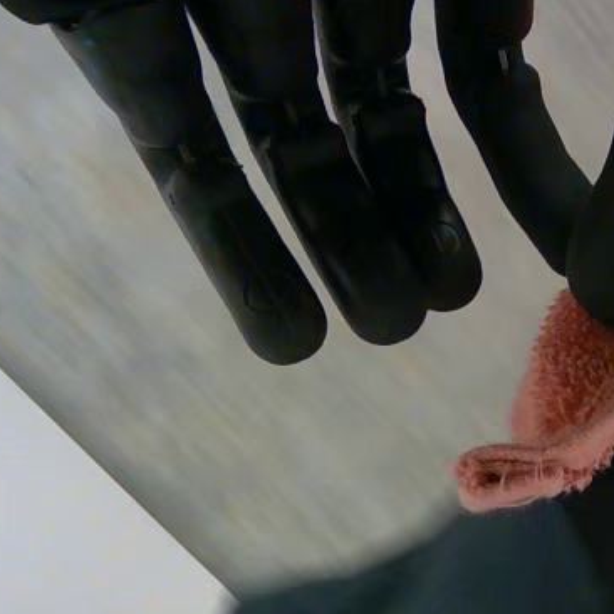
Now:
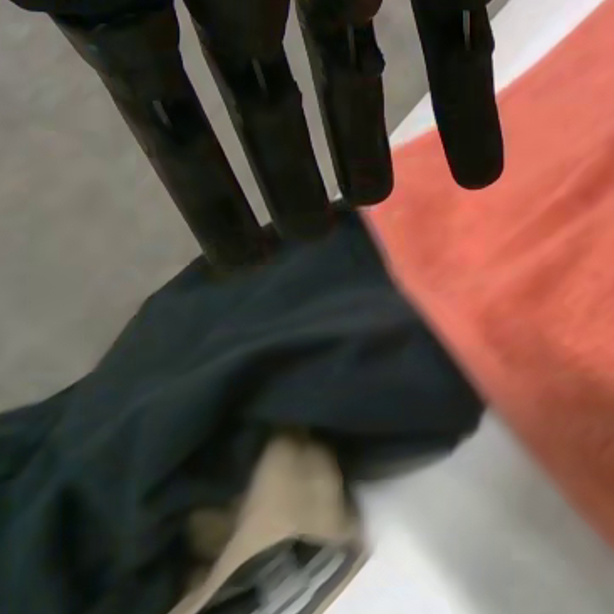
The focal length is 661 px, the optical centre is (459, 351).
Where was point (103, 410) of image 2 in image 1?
out of view
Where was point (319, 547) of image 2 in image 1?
out of view
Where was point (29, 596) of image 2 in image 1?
out of view
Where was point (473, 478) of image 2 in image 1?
out of view
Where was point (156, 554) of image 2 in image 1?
out of view
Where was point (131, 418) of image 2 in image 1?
out of view
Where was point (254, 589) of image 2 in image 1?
out of view
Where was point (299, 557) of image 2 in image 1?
out of view
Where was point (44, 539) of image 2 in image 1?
out of view
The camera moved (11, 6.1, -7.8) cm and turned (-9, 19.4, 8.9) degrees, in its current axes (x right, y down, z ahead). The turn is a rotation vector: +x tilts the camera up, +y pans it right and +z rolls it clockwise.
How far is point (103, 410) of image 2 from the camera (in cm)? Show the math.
Match in image 1: out of view, so can't triangulate
Depth ≈ 34.8 cm
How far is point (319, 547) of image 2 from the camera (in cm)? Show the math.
Match in image 1: out of view, so can't triangulate
Depth ≈ 29.7 cm
